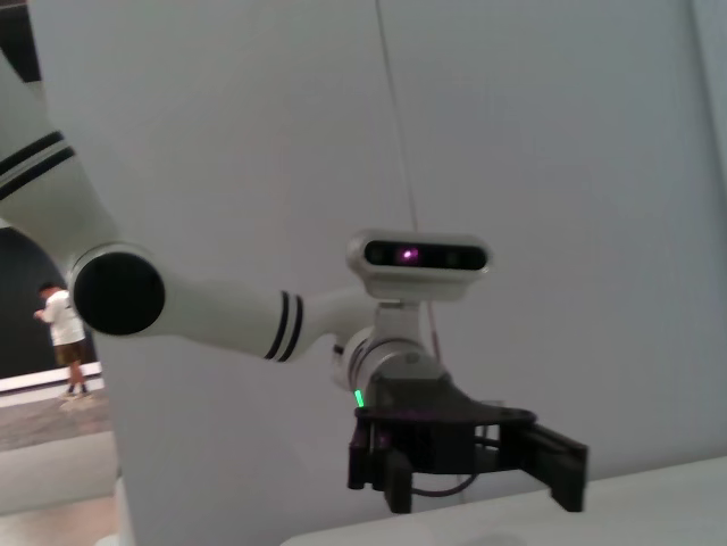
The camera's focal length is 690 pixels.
**Given the point at (10, 507) and the point at (194, 441), return the one closer to the camera.**
point at (194, 441)

**how far apart the point at (207, 217) and the point at (194, 441)
In centimeters, please. Digits only.**
26.5

**Depth estimate for the point at (225, 429), please. In centimeters, please. Digits only.**
81.7

**Let me know the depth of the point at (683, 89). In centimeters, please. Digits only.**
80.2

**Estimate, in the real 3D scene, the distance from the point at (683, 89) to the point at (242, 190). In centimeters, please. Digits only.**
52.5

**I'm wondering how far the point at (225, 429) is from the point at (10, 507). In centimeters, please. Digits only.**
364.8

